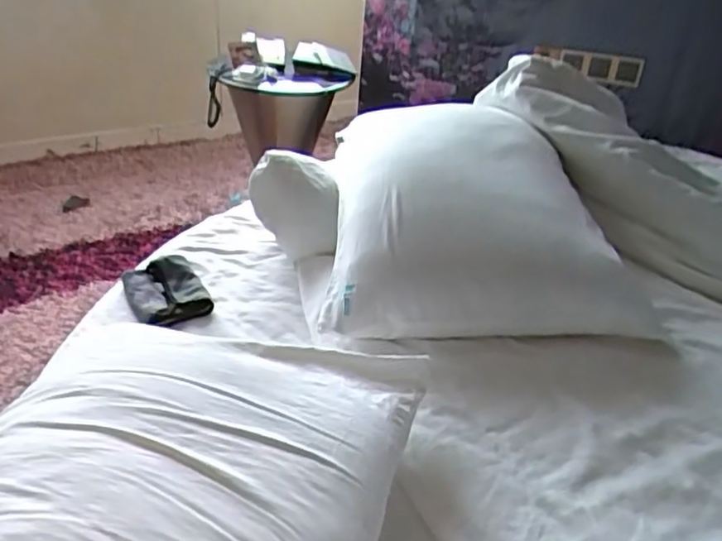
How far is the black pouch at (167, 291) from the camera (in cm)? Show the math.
Opposite edges: (128, 303), (200, 279)
Physical span ≈ 11.9 cm
Span in the image = √((200 - 128)² + (303 - 279)²) = 76 px
Focal length ≈ 640 px
Distance = focal length · physical span / span in the image = 640 · 11.9 / 76 = 100.2 cm
